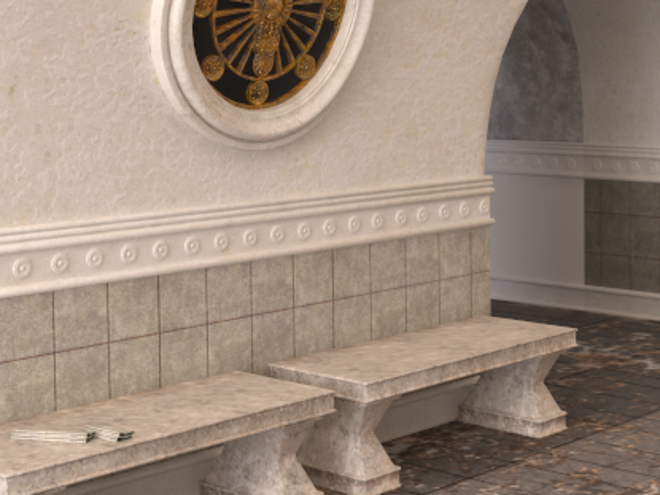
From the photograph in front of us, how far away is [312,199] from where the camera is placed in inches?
254

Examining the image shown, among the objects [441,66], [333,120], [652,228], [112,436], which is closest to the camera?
[112,436]

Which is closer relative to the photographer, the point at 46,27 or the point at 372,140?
the point at 46,27

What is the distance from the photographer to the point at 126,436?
5.14 metres

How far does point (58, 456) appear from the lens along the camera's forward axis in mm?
4970

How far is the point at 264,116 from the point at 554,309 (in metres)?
4.79

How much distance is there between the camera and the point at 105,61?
553 centimetres

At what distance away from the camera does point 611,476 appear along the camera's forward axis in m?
6.23

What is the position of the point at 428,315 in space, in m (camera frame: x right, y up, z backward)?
(0.50, -0.34, -7.10)

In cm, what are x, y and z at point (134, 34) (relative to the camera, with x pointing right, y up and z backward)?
(-77, 84, -557)

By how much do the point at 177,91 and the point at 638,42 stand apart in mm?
4823

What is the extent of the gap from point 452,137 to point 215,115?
1660mm

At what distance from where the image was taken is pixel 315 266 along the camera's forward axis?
652 centimetres

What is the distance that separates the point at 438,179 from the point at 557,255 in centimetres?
355

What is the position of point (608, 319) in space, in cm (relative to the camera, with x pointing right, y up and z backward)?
(197, -51, -993)

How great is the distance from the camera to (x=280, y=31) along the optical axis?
19.9 feet

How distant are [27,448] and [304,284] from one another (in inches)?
69.1

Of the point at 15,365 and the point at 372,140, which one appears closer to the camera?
the point at 15,365

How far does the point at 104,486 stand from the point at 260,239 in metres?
1.23

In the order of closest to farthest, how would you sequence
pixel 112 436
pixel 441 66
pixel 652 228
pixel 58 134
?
1. pixel 112 436
2. pixel 58 134
3. pixel 441 66
4. pixel 652 228

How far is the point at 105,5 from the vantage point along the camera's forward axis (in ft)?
17.8

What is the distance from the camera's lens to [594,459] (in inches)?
256

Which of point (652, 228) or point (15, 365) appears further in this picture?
point (652, 228)
